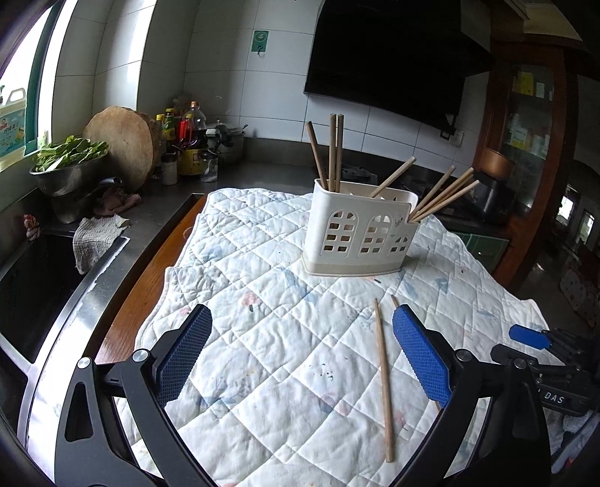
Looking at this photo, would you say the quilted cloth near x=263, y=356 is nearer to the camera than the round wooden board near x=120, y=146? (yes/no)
yes
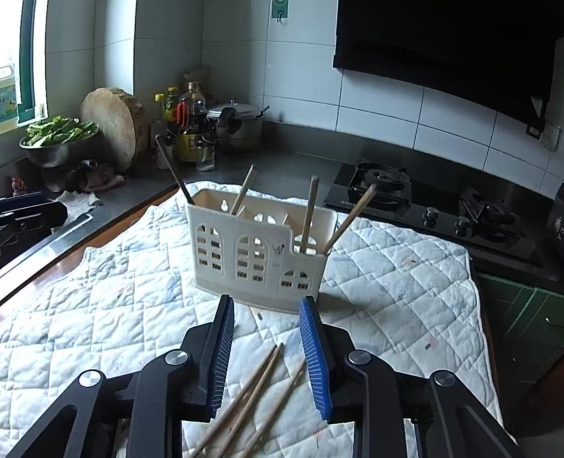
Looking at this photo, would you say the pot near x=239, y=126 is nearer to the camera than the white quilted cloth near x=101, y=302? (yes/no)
no
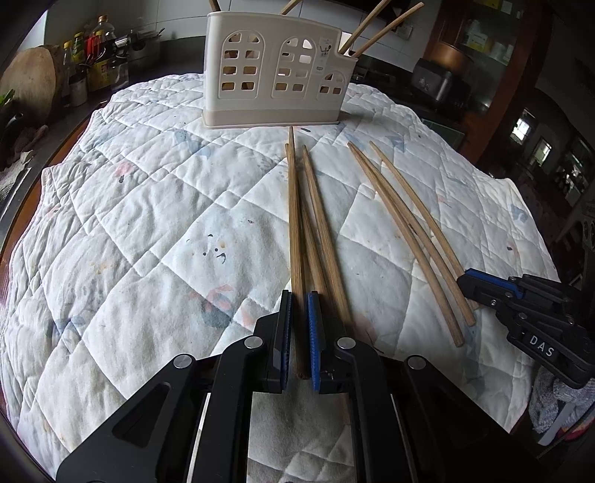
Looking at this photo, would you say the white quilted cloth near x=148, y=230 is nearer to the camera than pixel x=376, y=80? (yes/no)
yes
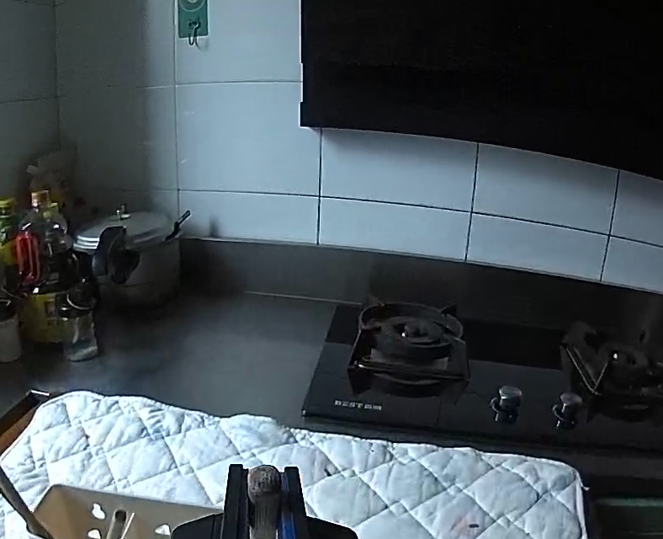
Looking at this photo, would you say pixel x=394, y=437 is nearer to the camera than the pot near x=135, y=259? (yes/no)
yes
